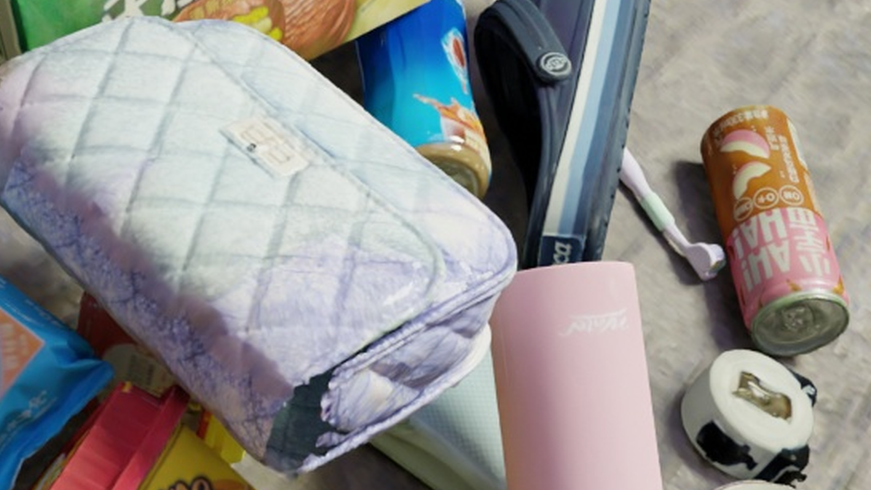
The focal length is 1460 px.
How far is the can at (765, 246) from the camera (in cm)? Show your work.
Opposite edges: (741, 106), (804, 354)
True span: about 14.6 cm
Span in pixels = sqrt((804 - 741)^2 + (354 - 106)^2) = 256 px
Distance from the camera = focal length * true span / span in pixels = 1460 * 14.6 / 256 = 83.3 cm
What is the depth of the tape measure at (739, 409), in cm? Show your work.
Opposite edges: (679, 415), (814, 415)
True span: about 7.0 cm
Span in pixels = 814 - 679 = 135 px
Distance from the camera = focal length * true span / span in pixels = 1460 * 7.0 / 135 = 75.7 cm
